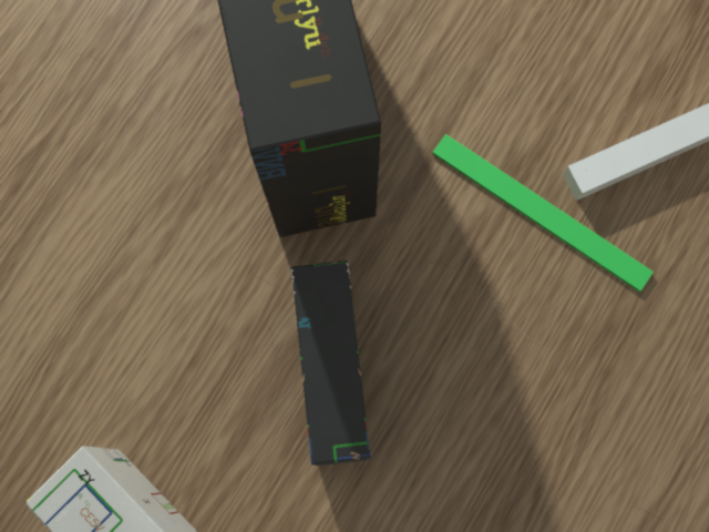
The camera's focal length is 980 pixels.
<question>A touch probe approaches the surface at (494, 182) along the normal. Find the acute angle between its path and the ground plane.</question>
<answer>90 degrees</answer>
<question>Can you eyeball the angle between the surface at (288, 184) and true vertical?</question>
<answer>0 degrees</answer>
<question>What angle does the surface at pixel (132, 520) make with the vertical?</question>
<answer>90 degrees</answer>
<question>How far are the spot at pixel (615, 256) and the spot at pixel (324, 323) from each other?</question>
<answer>163 millimeters</answer>
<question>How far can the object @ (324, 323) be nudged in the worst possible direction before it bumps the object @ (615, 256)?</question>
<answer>82 millimeters</answer>
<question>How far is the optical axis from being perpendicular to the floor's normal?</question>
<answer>78 degrees</answer>
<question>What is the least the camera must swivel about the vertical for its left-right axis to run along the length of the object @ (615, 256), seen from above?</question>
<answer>35 degrees</answer>
